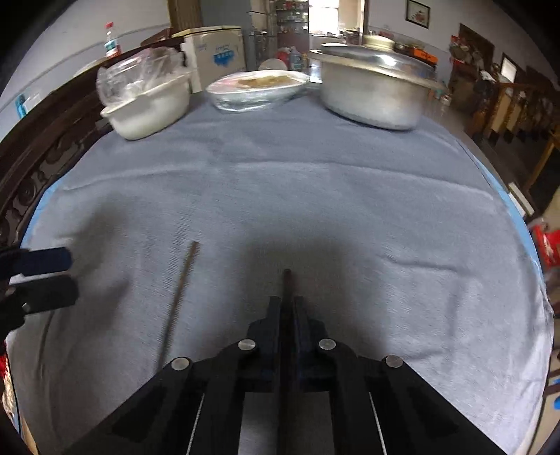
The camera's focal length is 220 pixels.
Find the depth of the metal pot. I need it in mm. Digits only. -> 205
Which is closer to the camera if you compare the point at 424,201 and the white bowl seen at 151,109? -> point at 424,201
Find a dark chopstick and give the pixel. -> 287,280
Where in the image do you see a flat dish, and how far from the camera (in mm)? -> 257,89, 267 millimetres
